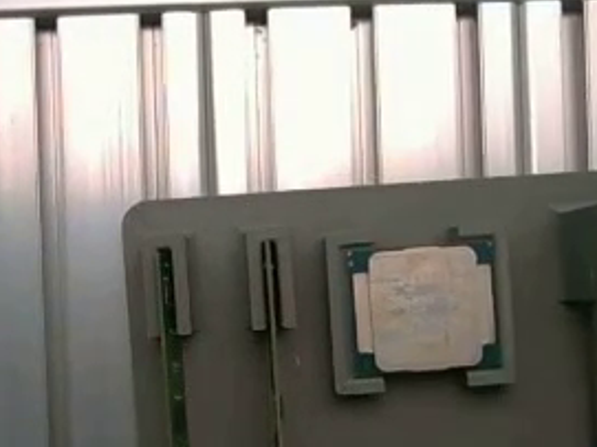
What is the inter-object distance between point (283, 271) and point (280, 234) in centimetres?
1.3

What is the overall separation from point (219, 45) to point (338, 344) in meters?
0.123

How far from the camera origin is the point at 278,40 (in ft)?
1.111

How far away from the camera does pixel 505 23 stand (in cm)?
34.6

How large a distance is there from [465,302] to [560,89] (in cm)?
9.5

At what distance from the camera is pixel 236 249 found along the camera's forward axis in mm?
319

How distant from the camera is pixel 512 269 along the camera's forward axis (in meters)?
0.326

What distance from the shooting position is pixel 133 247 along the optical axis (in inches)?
12.58

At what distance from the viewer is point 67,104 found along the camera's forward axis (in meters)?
0.330

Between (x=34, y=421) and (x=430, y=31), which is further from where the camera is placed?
(x=430, y=31)

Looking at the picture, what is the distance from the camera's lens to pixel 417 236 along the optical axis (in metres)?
0.323

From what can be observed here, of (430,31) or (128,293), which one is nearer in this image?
(128,293)

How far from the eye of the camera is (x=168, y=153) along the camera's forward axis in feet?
1.086

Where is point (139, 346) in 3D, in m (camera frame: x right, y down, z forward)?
(-0.059, 0.046, 0.316)

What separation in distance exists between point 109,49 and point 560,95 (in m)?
0.173

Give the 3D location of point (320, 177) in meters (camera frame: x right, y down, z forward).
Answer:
(0.008, -0.017, 0.333)

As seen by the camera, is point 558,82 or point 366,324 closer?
point 366,324

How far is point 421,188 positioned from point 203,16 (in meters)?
0.105

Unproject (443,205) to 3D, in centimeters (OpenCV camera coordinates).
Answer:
(5.3, -0.6, 32.7)

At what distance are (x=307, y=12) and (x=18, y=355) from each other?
0.561ft

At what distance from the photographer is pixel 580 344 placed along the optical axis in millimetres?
325
